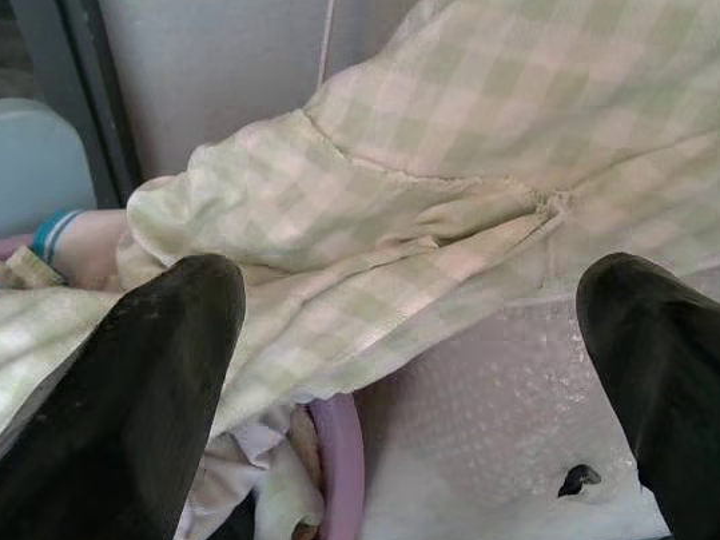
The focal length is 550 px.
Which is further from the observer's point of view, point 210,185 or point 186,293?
point 210,185

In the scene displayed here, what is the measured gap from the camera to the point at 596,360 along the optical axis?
0.321 ft

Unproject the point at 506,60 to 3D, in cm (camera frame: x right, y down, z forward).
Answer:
(5.1, -7.2, 18.3)

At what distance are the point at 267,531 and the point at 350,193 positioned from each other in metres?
0.19

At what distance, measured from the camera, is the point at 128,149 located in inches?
30.89

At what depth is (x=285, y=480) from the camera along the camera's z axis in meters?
0.30

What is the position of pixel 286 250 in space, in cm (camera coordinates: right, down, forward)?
(-3.0, -0.8, 22.3)

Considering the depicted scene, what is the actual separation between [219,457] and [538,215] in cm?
19.4

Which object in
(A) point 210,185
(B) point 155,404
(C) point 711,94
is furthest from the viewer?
(A) point 210,185

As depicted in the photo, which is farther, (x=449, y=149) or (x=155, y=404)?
(x=449, y=149)

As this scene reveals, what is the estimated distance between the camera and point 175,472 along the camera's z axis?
0.245 feet

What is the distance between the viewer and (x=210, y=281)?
3.60 inches

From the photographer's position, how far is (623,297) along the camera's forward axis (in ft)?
0.29

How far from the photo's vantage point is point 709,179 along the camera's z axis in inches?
7.44

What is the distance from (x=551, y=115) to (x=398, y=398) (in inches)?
9.24

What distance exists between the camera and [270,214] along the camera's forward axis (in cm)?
21.8

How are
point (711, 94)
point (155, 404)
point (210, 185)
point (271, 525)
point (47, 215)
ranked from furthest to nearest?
1. point (47, 215)
2. point (271, 525)
3. point (210, 185)
4. point (711, 94)
5. point (155, 404)

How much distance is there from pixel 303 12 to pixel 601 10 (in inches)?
24.15

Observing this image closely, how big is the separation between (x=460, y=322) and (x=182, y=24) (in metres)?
0.65

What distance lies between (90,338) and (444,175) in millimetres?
156

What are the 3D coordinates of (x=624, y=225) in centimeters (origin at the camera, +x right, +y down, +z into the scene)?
(10.0, -1.7, 19.9)

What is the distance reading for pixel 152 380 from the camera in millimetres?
67
